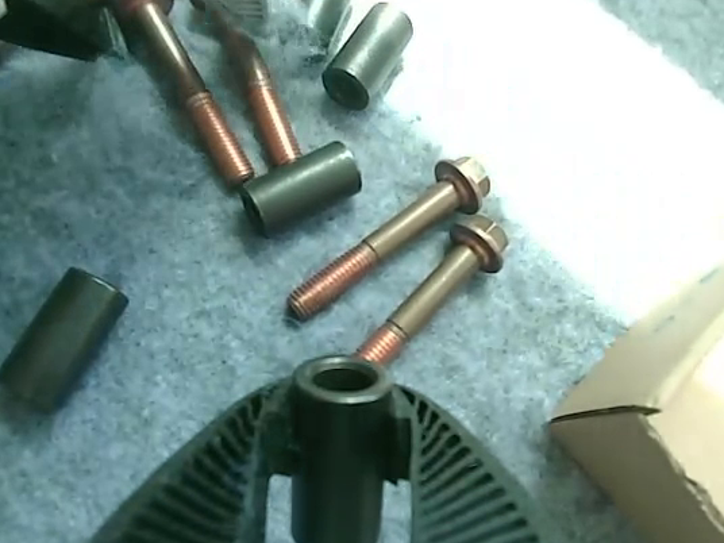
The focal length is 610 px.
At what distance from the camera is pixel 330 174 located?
0.183 metres

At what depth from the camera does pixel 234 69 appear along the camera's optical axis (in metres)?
0.204

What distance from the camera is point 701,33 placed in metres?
0.249

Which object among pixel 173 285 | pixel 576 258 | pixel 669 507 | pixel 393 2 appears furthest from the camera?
pixel 393 2

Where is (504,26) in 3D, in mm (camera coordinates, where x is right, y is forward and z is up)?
(54, 231, 92)

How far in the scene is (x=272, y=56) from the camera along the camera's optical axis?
0.209 m

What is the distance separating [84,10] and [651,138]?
0.195 meters

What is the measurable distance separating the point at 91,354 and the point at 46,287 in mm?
27

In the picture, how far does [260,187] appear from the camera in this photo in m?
0.178

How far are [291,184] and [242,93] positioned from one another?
4.3 cm

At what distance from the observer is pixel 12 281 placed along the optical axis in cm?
17.2

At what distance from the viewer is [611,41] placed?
239mm

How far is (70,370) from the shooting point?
0.157 meters

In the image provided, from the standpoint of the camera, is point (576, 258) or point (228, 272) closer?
point (228, 272)

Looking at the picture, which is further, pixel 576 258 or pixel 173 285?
pixel 576 258

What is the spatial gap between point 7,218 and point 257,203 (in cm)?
7.1

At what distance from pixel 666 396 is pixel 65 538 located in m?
0.150

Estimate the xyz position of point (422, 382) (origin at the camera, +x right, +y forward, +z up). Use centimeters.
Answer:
(1.8, 18.2, -3.4)

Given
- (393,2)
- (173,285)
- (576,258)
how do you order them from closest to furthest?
(173,285) → (576,258) → (393,2)

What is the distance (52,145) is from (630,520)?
8.09 inches

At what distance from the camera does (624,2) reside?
9.71 inches

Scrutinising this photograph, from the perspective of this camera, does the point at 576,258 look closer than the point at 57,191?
No

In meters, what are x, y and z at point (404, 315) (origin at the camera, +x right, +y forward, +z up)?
(0.013, 0.180, -0.013)
